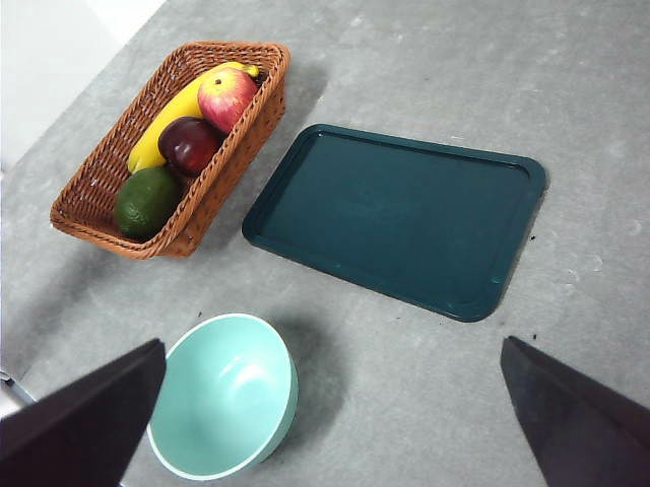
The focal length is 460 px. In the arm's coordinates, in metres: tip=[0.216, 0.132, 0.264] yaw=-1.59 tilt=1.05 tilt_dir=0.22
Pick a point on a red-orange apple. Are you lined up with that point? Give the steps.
Red-orange apple: at (226, 97)
Where the gripper would land if it went straight down: below the image
Offset right in the image ≈ -0.181 m
Offset up in the image ≈ 0.370 m
Image right, in the arm's axes = (cos(yaw), sin(yaw)) = (cos(-1.59), sin(-1.59)) = (-0.019, -1.000)
Image up, in the arm's axes = (-sin(yaw), cos(yaw)) = (1.000, -0.019)
Move = offset right × image right + offset up × image up = -0.181 × (-0.019, -1.000) + 0.370 × (1.000, -0.019) = (0.373, 0.174) m
Goal = tip + move = (0.216, 0.132) + (0.373, 0.174) = (0.589, 0.306) m
Distance to move = √(0.373² + 0.174²) = 0.412 m
Lined up (within 0.02 m)? 0.412 ≥ 0.02, so no
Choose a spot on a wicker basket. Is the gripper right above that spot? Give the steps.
Wicker basket: at (220, 178)
Where the gripper would land if it went straight down: below the image
Offset right in the image ≈ -0.200 m
Offset up in the image ≈ 0.291 m
Image right, in the arm's axes = (cos(yaw), sin(yaw)) = (cos(-1.59), sin(-1.59)) = (-0.019, -1.000)
Image up, in the arm's axes = (-sin(yaw), cos(yaw)) = (1.000, -0.019)
Move = offset right × image right + offset up × image up = -0.200 × (-0.019, -1.000) + 0.291 × (1.000, -0.019) = (0.295, 0.194) m
Goal = tip + move = (0.216, 0.132) + (0.295, 0.194) = (0.511, 0.326) m
Distance to move = √(0.295² + 0.194²) = 0.353 m
Lined up (within 0.02 m)? 0.353 ≥ 0.02, so no
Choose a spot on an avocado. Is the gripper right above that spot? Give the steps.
Avocado: at (146, 202)
Where the gripper would land if it went straight down: below the image
Offset right in the image ≈ -0.268 m
Offset up in the image ≈ 0.260 m
Image right, in the arm's axes = (cos(yaw), sin(yaw)) = (cos(-1.59), sin(-1.59)) = (-0.019, -1.000)
Image up, in the arm's axes = (-sin(yaw), cos(yaw)) = (1.000, -0.019)
Move = offset right × image right + offset up × image up = -0.268 × (-0.019, -1.000) + 0.260 × (1.000, -0.019) = (0.265, 0.263) m
Goal = tip + move = (0.216, 0.132) + (0.265, 0.263) = (0.481, 0.395) m
Distance to move = √(0.265² + 0.263²) = 0.373 m
Lined up (within 0.02 m)? 0.373 ≥ 0.02, so no
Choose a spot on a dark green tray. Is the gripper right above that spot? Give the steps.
Dark green tray: at (395, 218)
Where the gripper would land if it went straight down: below the image
Offset right in the image ≈ -0.026 m
Offset up in the image ≈ 0.222 m
Image right, in the arm's axes = (cos(yaw), sin(yaw)) = (cos(-1.59), sin(-1.59)) = (-0.019, -1.000)
Image up, in the arm's axes = (-sin(yaw), cos(yaw)) = (1.000, -0.019)
Move = offset right × image right + offset up × image up = -0.026 × (-0.019, -1.000) + 0.222 × (1.000, -0.019) = (0.222, 0.022) m
Goal = tip + move = (0.216, 0.132) + (0.222, 0.022) = (0.438, 0.154) m
Distance to move = √(0.222² + 0.022²) = 0.223 m
Lined up (within 0.02 m)? 0.223 ≥ 0.02, so no
